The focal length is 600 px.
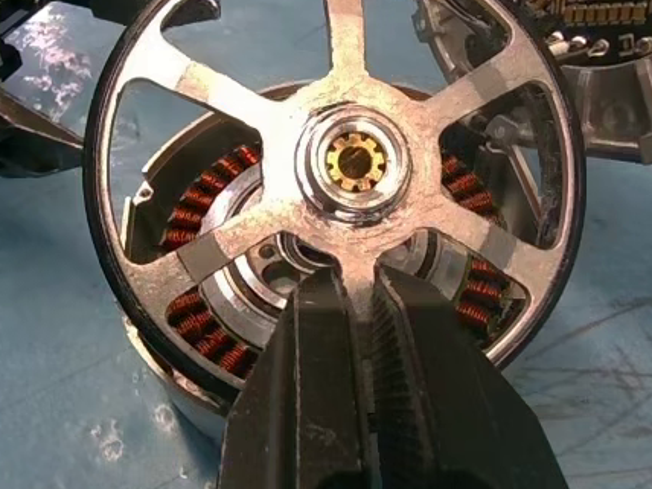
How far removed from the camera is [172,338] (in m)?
0.10

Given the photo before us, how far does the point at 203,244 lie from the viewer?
0.10 m

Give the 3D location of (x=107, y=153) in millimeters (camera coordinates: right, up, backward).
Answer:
(-36, 15, -96)

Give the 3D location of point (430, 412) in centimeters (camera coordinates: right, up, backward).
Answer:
(1.1, -1.8, -6.7)

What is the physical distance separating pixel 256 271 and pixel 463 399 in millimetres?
53

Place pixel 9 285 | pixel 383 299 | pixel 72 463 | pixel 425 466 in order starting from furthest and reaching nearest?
1. pixel 9 285
2. pixel 72 463
3. pixel 383 299
4. pixel 425 466

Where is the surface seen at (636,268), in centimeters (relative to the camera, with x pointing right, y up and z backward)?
(8.0, -0.6, -16.1)

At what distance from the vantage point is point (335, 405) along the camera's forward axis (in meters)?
0.07

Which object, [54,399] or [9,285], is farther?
[9,285]

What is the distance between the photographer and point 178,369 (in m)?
0.10

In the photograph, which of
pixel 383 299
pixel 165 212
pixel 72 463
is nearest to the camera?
pixel 383 299

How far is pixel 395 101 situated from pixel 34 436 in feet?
0.40

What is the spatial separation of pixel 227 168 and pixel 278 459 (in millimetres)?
70

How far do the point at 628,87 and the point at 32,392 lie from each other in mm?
157

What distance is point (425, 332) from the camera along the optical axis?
7.8cm

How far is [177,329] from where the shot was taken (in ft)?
0.33

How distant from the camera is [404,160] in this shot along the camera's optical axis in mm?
97

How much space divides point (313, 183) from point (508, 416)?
46 mm

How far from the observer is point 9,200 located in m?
0.19

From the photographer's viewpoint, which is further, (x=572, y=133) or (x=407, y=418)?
(x=572, y=133)

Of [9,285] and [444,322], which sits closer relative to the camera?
[444,322]

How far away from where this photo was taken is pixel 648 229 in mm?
168

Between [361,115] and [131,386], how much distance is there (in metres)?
0.10
